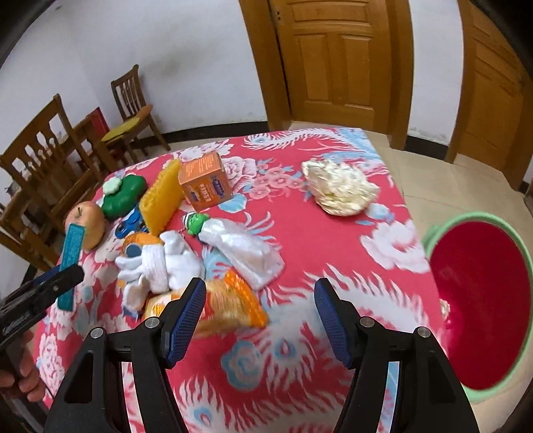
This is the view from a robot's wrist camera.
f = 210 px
Query: Checking: how far is the orange box from my camera right now? In cm, please. Round it. Digits only.
Result: 21
Query: Depth to the orange snack packet, please. In cm, please. Round it. Digits only.
Result: 14
Query: I want to know how far the crumpled white paper ball at (340, 187) is from the orange snack packet at (233, 300). In cm, please. Round it. Digits only.
Result: 13
